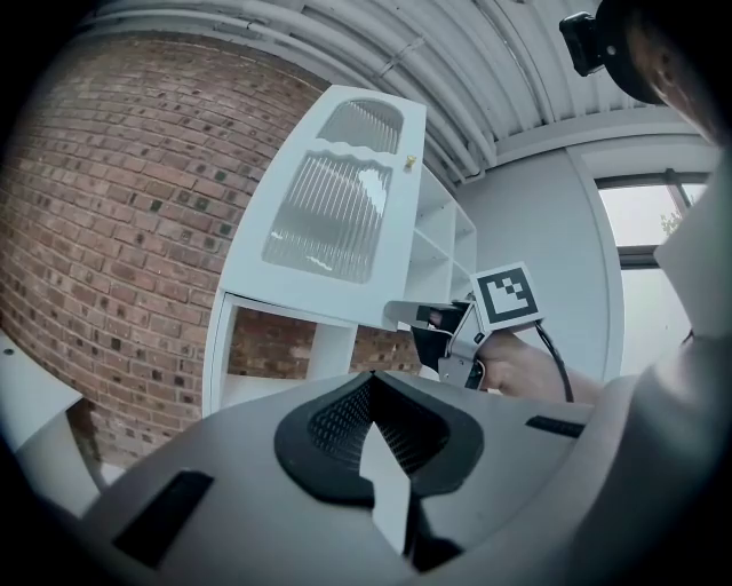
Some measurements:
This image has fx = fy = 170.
1. Which is farther away in this picture, the surface at (228,230) or the surface at (483,379)?
A. the surface at (483,379)
B. the surface at (228,230)
B. the surface at (228,230)
2. What's the difference between how far the surface at (431,143) is and how far the surface at (307,417) is from the camera?
A. 160 centimeters
B. 91 centimeters
C. 52 centimeters
D. 29 centimeters
B. 91 centimeters
3. Estimate the distance from the camera to the surface at (480,202).
A. 26 centimeters
B. 124 centimeters
C. 57 centimeters
D. 12 centimeters
B. 124 centimeters
4. How far is the surface at (225,189) from where the picture was taken?
A. 44 centimeters
B. 81 centimeters
A. 44 centimeters
5. Report the depth value at the surface at (342,350).
A. 9 centimeters
B. 4 centimeters
C. 19 centimeters
D. 40 centimeters
D. 40 centimeters
